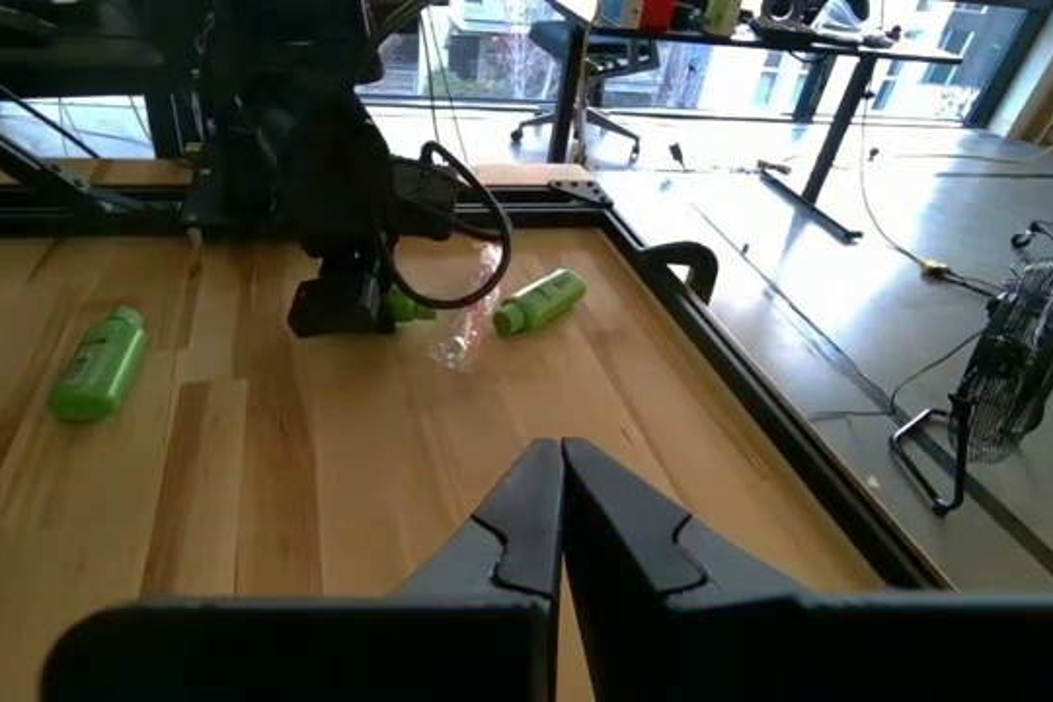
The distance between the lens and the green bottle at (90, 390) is 38.9cm.
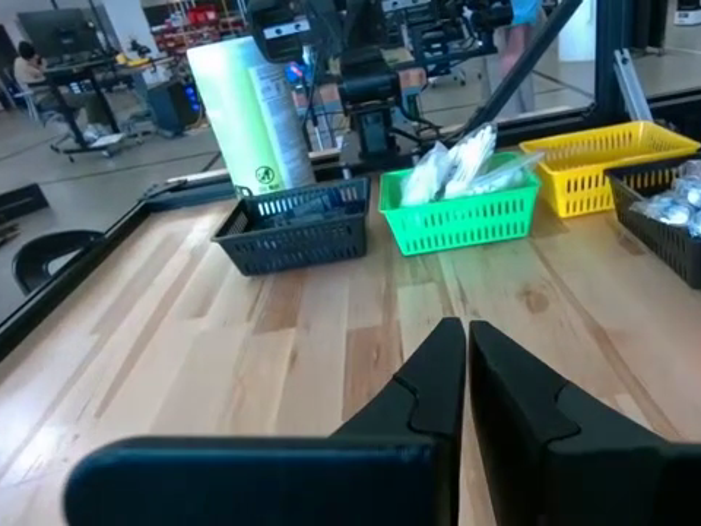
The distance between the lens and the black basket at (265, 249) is 46.7cm.
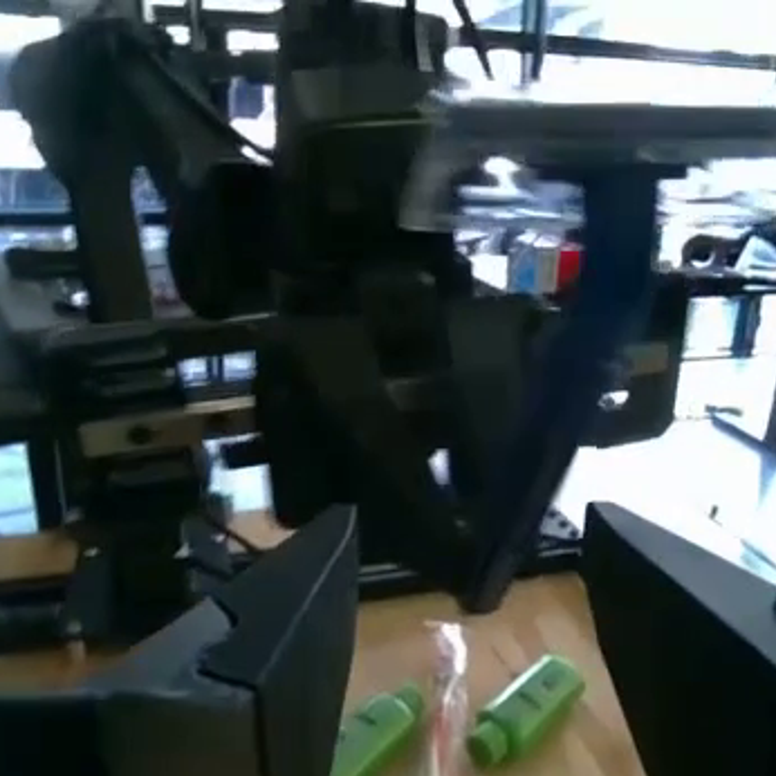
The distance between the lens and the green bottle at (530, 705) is 46.7cm.
